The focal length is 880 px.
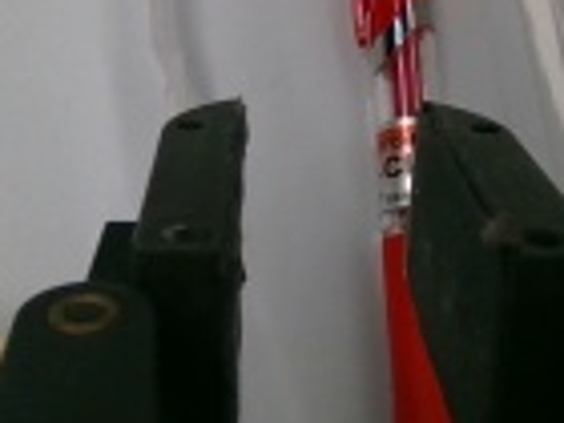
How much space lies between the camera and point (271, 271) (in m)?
0.15

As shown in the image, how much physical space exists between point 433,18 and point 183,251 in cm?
9.7

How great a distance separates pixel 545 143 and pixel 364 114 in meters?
0.03

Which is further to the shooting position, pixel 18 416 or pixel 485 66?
pixel 485 66

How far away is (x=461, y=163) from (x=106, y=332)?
39mm

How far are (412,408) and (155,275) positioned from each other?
0.08m

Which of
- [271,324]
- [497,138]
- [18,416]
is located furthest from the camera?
[271,324]

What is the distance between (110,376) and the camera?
0.06m

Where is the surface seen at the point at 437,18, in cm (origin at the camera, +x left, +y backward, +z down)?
(-3.0, -16.6, -3.7)

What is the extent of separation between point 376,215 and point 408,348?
2.5 centimetres

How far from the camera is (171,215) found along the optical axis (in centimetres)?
7.8

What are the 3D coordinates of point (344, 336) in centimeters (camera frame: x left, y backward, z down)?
(-1.0, -15.3, 2.1)

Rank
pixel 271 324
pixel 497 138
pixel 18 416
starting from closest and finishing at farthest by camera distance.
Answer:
pixel 18 416 < pixel 497 138 < pixel 271 324

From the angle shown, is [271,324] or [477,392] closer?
[477,392]

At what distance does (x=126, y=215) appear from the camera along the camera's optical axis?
15.6 centimetres

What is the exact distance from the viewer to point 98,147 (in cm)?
15.9

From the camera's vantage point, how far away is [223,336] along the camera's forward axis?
7.6 cm

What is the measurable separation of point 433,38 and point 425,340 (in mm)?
77

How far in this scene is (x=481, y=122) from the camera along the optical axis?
0.309 ft

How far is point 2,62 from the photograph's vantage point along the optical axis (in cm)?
16.2

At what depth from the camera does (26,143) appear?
0.520ft

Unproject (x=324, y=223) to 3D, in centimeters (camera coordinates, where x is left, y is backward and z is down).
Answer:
(-0.7, -15.7, 0.2)
